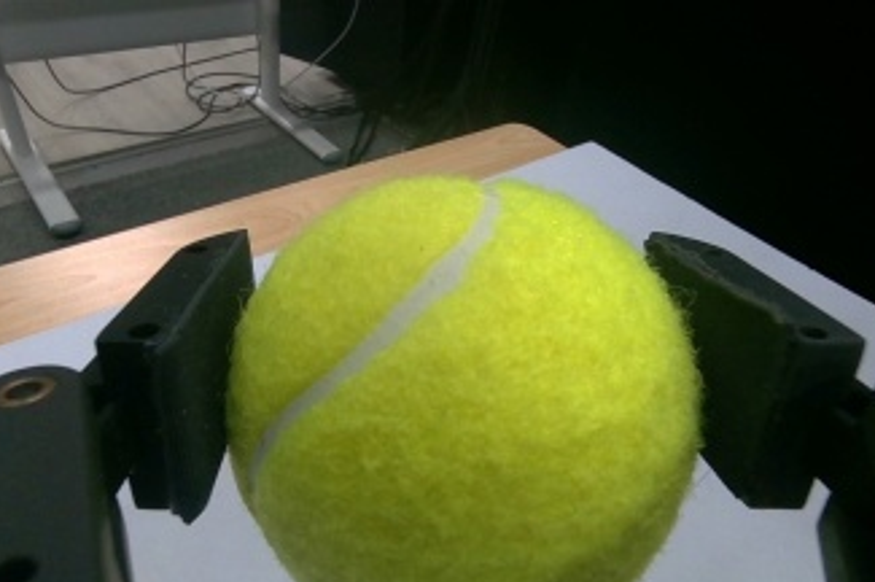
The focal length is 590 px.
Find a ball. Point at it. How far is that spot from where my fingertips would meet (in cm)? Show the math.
Where the fingertips would meet: pixel (434, 298), depth ≈ 10.8 cm
Ball: pixel (464, 405), depth ≈ 6.8 cm
Forward = object depth - fingertip depth = 6.8 - 10.8 = -4.0 cm
Right of the fingertips ≈ 0.2 cm
Down from the fingertips ≈ 1.4 cm
Distance = sqrt(forward^2 + right^2 + down^2) = sqrt((-4.0)^2 + 0.2^2 + 1.4^2) = 4.2 cm
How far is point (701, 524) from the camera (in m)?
0.316
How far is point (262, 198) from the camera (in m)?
0.517
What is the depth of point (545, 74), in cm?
147.3
